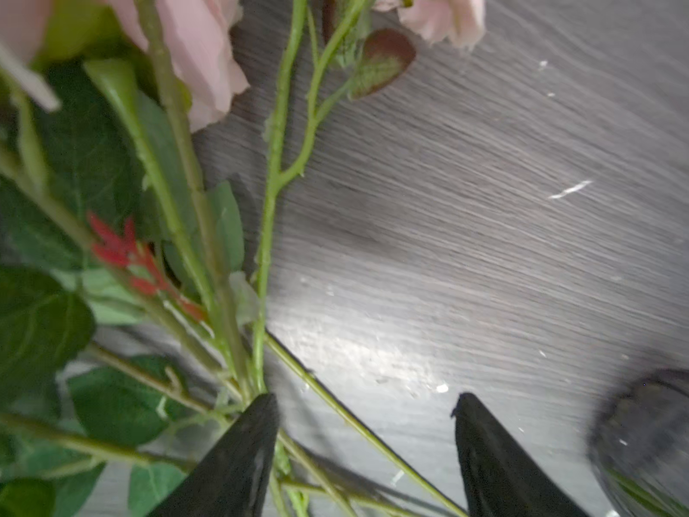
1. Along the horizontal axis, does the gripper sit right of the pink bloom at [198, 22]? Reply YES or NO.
YES.
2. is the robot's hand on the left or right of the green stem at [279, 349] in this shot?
Right.
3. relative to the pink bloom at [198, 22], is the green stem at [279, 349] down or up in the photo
Down.
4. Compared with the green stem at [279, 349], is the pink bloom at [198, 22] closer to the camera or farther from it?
Closer.
